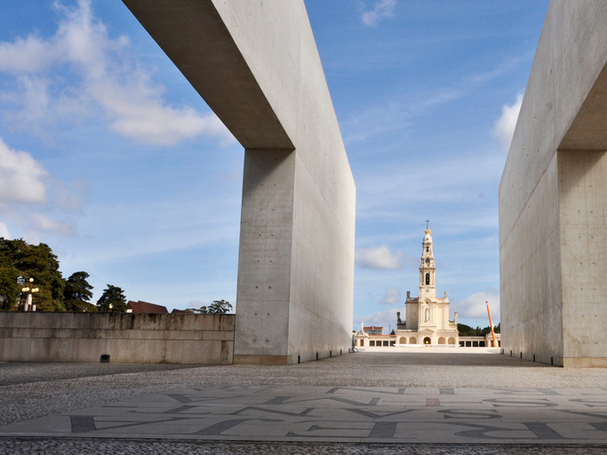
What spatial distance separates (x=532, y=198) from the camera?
64.2 feet

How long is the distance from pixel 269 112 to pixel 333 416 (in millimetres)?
8314

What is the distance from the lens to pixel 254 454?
351 cm

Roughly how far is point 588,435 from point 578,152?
12.3 metres

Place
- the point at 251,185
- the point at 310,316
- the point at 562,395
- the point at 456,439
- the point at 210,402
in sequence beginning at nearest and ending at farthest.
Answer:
the point at 456,439 → the point at 210,402 → the point at 562,395 → the point at 251,185 → the point at 310,316

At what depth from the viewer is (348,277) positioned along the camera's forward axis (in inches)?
1237

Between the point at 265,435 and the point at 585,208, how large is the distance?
512 inches

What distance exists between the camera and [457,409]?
224 inches

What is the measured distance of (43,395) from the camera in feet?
21.1

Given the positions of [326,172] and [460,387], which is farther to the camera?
[326,172]

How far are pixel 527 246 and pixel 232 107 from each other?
43.0 feet

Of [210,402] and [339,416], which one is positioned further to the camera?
[210,402]

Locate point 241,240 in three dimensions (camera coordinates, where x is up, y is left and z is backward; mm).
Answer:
(-303, 1466, -14319)

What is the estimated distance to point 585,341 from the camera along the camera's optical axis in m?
14.5

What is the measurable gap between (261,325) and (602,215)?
866 cm

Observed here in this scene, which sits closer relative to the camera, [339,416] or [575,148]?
[339,416]

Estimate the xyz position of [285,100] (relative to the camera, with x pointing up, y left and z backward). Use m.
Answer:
(2.80, 0.39, -13.48)

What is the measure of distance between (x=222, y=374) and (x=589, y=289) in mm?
9338

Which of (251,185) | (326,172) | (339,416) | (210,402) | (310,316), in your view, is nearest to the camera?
(339,416)

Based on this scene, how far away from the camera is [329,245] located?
22.0 m

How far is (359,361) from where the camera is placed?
19.0 meters

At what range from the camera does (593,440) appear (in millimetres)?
4026

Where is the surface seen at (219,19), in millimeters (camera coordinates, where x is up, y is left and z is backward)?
(2990, 1199, -8722)
